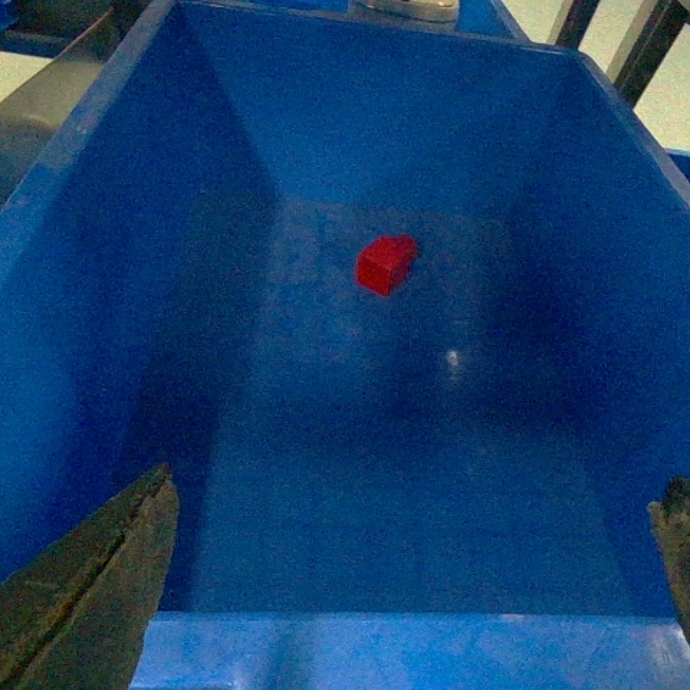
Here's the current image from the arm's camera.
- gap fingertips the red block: 15.3 inches
